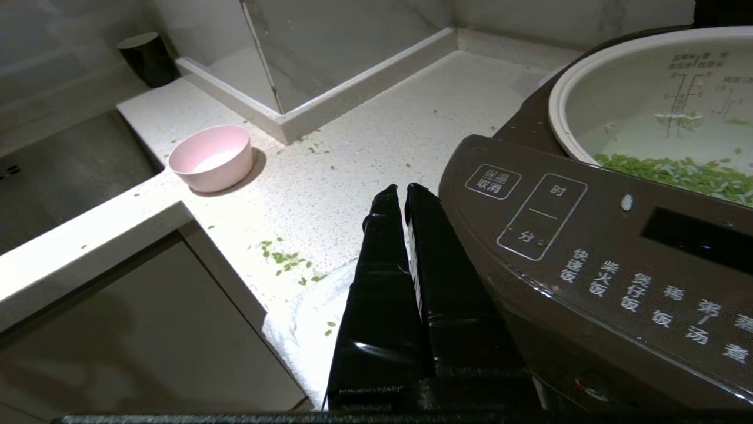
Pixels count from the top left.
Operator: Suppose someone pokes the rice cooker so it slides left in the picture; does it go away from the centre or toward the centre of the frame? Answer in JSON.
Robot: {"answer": "toward the centre"}
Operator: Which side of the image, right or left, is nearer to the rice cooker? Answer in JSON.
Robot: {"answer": "right"}
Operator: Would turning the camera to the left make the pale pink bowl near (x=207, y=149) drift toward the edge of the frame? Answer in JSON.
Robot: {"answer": "no"}
